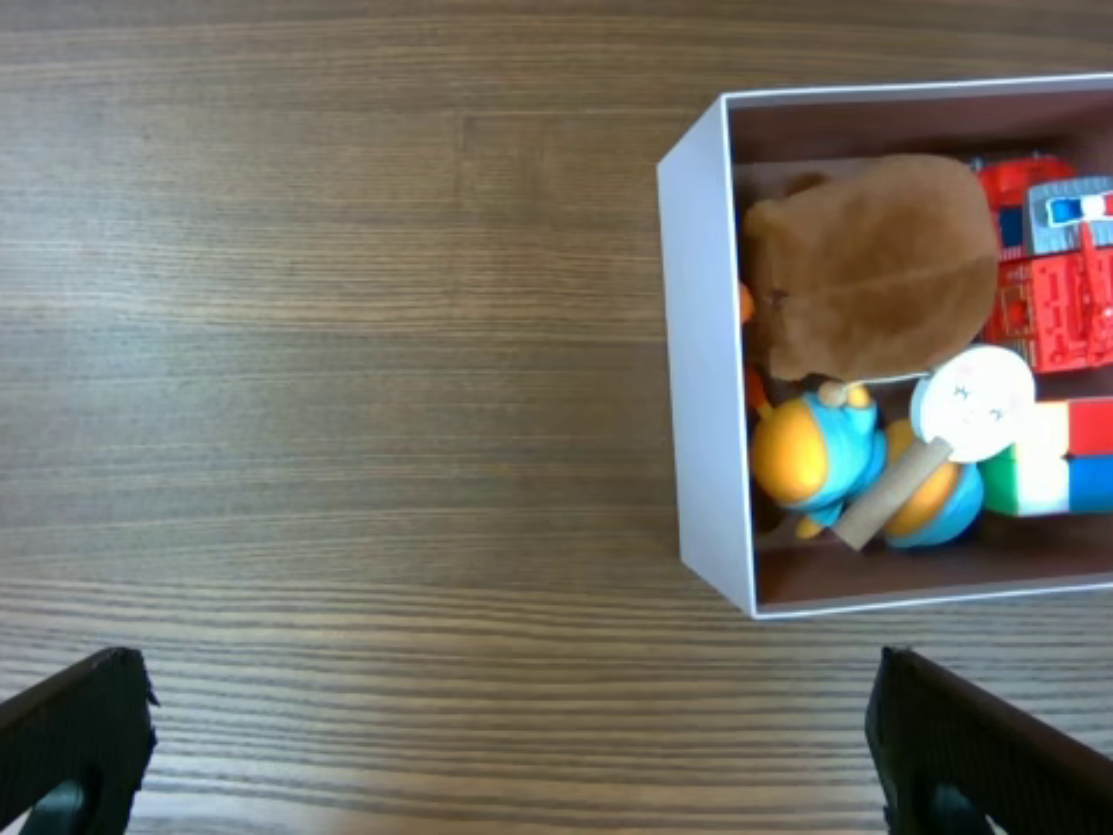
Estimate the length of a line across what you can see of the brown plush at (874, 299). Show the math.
Physical size ≈ 7.9 cm
Edges: (864, 170), (880, 373)
Apparent size = √((880 − 864)² + (373 − 170)²) = 204 px
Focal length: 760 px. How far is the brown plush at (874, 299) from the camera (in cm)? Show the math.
Distance from the camera = focal length × physical size / apparent size = 760 × 7.9 / 204 = 29.4 cm
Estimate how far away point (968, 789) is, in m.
0.08
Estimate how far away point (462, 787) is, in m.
0.36
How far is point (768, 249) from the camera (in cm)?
30.4
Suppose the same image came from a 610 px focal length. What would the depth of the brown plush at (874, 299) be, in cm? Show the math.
Distance from the camera = focal length × physical size / apparent size = 610 × 7.9 / 204 = 23.6 cm
